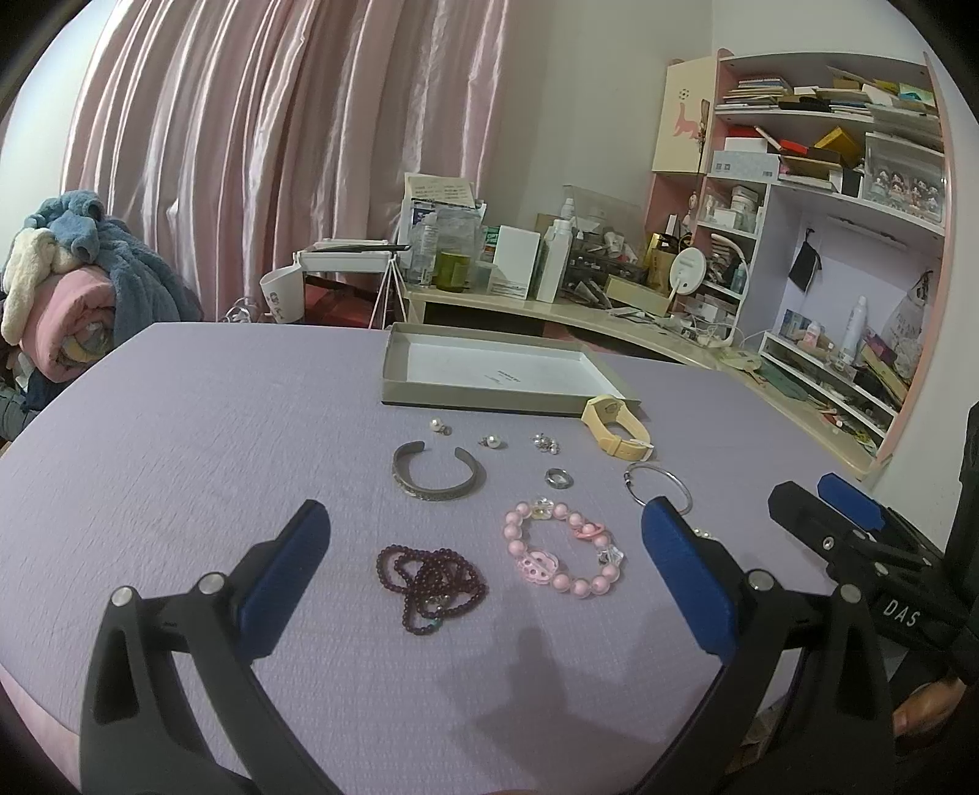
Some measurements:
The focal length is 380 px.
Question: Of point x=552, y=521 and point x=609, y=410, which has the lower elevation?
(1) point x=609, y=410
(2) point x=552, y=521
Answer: 2

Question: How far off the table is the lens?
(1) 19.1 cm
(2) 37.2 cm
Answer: 1

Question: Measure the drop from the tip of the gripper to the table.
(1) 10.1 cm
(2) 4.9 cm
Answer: 1

